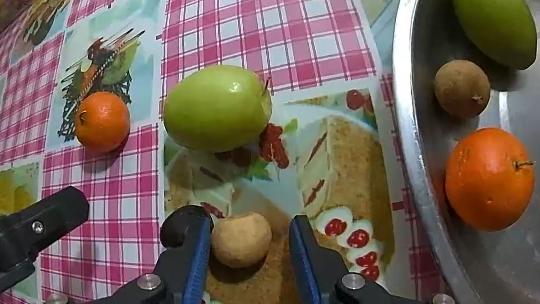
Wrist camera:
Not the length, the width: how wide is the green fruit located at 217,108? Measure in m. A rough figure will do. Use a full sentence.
For the green fruit located at 217,108, the width is 0.05 metres.

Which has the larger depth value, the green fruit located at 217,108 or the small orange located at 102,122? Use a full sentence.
Of the two, the green fruit located at 217,108 and the small orange located at 102,122, the farther is the small orange.

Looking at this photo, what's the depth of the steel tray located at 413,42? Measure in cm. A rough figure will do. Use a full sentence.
The distance from the camera to the steel tray located at 413,42 is 10 centimetres.

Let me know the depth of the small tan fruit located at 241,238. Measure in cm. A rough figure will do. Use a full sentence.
From the lens, the small tan fruit located at 241,238 is about 12 centimetres away.

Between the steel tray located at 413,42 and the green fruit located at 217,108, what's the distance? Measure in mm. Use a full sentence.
In the real scene, the steel tray located at 413,42 and the green fruit located at 217,108 are separated by 84 millimetres, point to point.

